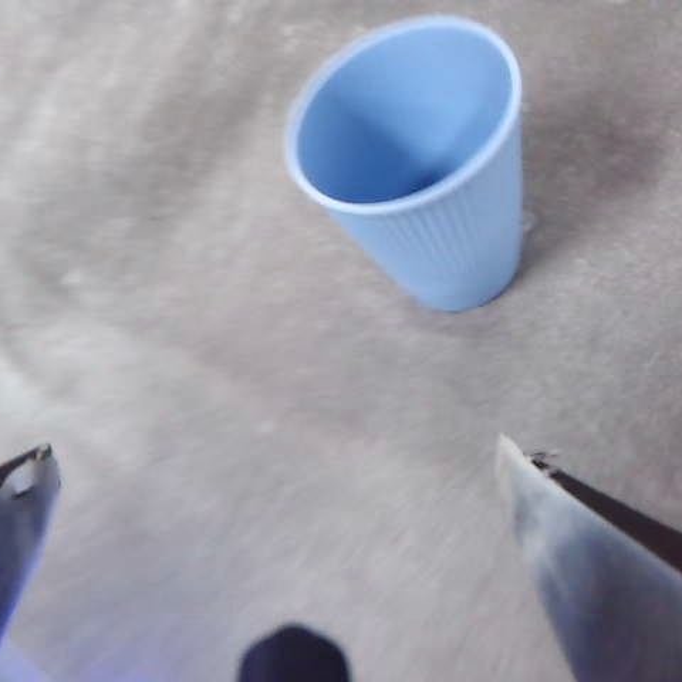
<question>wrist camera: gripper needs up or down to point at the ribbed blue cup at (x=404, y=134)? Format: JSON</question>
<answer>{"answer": "up"}</answer>
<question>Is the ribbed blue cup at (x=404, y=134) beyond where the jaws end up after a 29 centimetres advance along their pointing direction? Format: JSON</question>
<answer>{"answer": false}</answer>
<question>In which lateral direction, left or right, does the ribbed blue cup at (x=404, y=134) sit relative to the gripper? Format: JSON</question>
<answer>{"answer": "right"}</answer>
